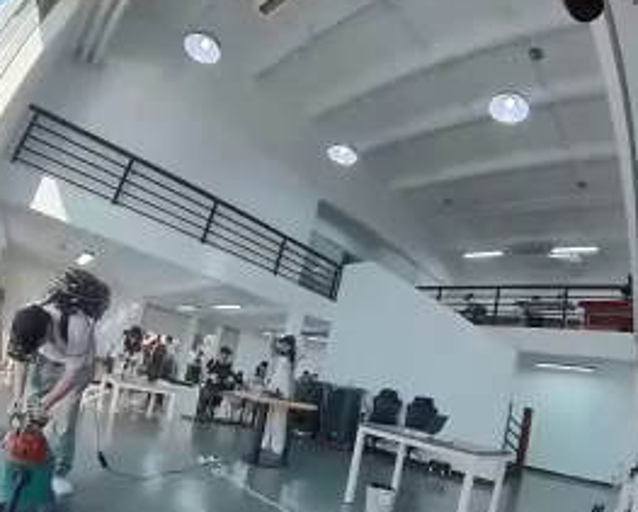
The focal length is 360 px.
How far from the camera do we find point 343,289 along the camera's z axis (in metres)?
7.603

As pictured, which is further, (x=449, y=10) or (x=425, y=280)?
(x=425, y=280)

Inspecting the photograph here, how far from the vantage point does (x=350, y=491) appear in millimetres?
2802

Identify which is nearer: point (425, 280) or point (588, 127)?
point (588, 127)

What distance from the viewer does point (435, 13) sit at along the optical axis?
4911 mm

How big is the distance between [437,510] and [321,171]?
268.68 inches

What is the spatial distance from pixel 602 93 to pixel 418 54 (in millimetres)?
2991

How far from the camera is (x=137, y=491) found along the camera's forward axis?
87.15 inches

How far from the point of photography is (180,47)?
6151 millimetres

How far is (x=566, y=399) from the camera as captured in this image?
5124 mm

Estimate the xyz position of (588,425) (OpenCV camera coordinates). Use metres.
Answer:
(4.530, 2.722, 4.648)

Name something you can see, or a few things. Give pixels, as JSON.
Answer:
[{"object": "vacuum cleaner", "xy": [23, 481]}]

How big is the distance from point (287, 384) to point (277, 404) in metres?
0.738

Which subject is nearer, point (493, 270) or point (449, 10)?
point (449, 10)

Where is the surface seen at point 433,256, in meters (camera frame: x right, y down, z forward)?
(3.235, -0.074, 10.267)

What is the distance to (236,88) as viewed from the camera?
6862 mm

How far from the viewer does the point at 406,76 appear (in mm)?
6097

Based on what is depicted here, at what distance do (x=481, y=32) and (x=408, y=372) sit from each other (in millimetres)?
5445
